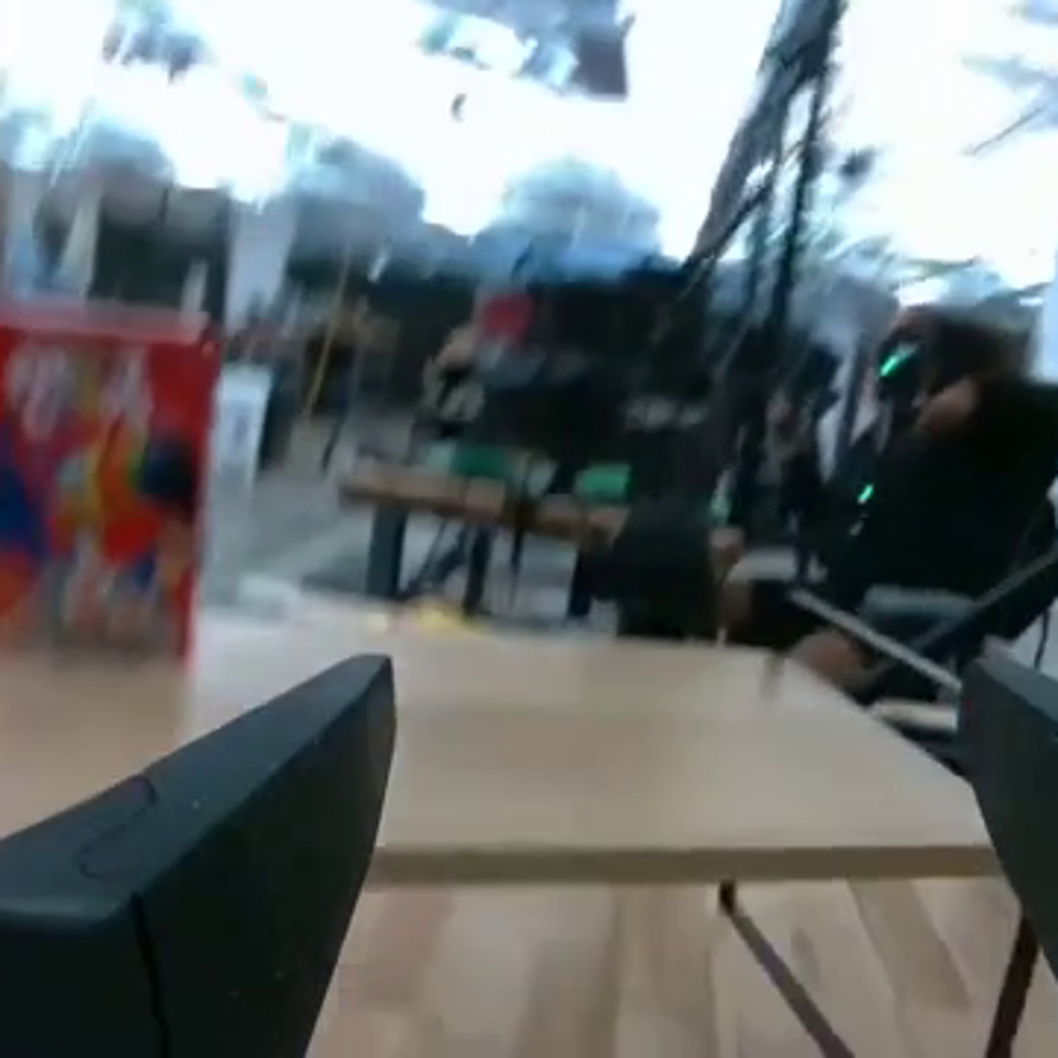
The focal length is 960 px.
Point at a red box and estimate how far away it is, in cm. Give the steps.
Pixel: (89, 371)
Edges: (82, 644), (98, 306)
Apparent span = √((98 - 82)² + (644 - 306)²) = 338 px
Real span ≈ 11.8 cm
Distance = focal length × real span / apparent span = 960 × 11.8 / 338 = 33.5 cm
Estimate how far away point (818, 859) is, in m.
0.291
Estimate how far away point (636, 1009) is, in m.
0.432
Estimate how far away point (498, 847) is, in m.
0.260
